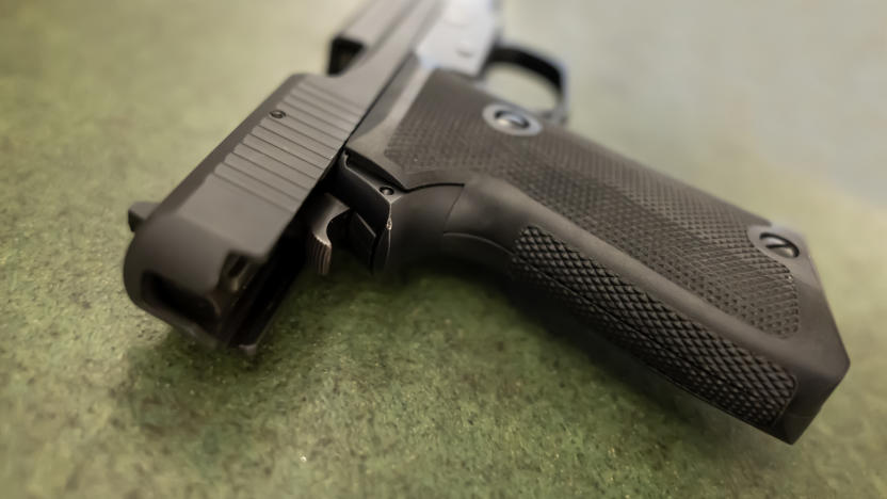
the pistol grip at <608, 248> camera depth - 13.8 centimetres.
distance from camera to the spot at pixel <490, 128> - 15.7 centimetres.
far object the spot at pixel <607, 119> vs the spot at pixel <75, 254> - The spot at pixel <607, 119>.
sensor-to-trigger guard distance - 22.9 centimetres.
